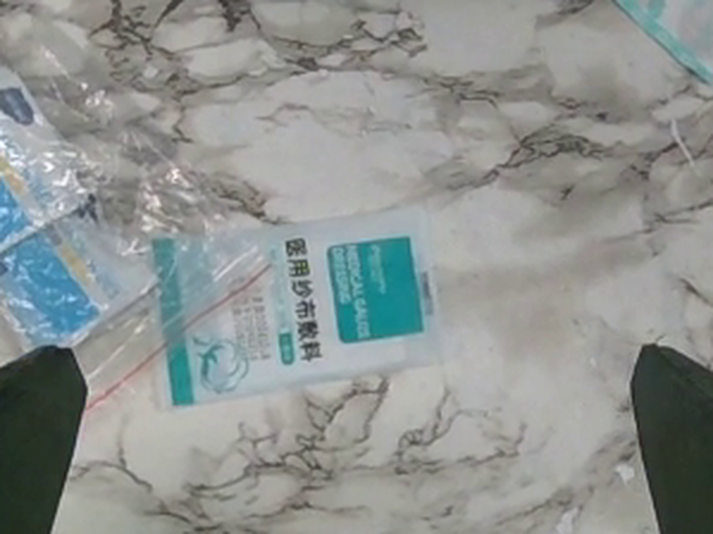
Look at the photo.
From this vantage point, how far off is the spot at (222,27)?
35.1 cm

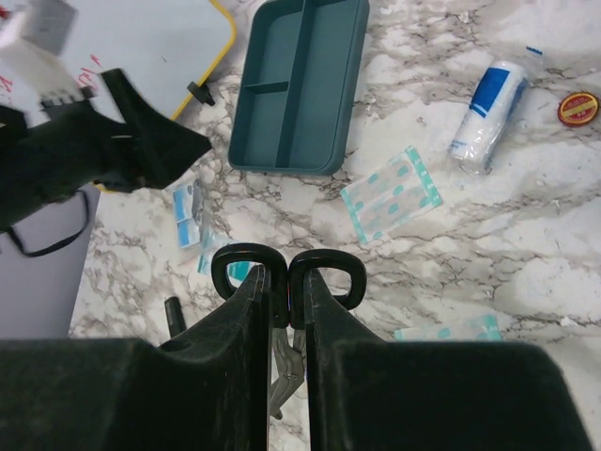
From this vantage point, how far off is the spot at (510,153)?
30.9 cm

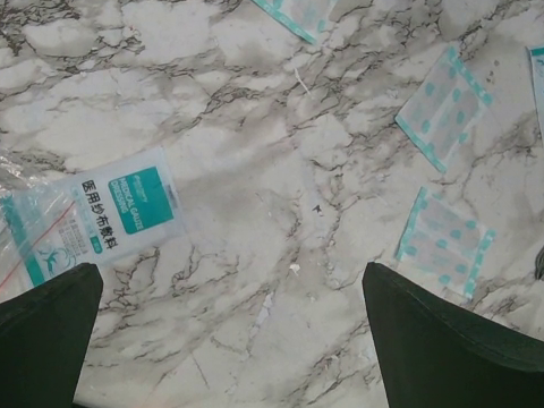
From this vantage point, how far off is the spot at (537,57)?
42.8 cm

